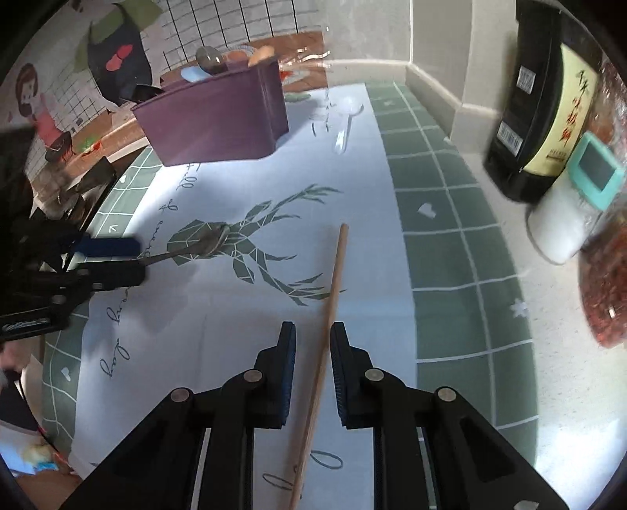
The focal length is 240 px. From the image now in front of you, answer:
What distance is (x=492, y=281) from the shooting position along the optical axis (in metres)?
0.130

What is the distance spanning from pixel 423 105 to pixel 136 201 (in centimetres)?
40.7

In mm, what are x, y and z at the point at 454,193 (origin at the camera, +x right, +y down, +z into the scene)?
(123, -64, 176)

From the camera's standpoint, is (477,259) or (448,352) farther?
(477,259)

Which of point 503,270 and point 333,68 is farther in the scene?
point 333,68

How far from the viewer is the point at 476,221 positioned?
0.517 ft

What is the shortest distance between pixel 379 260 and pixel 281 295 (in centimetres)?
7.1

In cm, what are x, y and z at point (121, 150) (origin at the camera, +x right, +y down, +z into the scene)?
(-45.6, -27.8, 38.8)

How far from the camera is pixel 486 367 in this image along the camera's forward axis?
0.106 metres

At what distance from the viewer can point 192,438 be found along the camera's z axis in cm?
5.2

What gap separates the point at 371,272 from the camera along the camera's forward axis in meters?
0.159

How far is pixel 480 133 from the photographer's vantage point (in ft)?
0.635

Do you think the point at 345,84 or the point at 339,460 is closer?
the point at 339,460

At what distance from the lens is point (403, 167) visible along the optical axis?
8.02 inches

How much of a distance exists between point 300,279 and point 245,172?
0.467 ft

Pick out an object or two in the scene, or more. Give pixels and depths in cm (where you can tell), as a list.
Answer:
- white plastic spoon (347, 118): 26.4 cm
- wooden chopstick (333, 283): 15.7 cm
- teal-lidded shaker (568, 212)
- purple utensil holder (220, 118): 19.9 cm
- dark sauce bottle (541, 98)

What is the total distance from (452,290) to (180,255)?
216 mm

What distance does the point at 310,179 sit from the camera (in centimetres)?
21.3
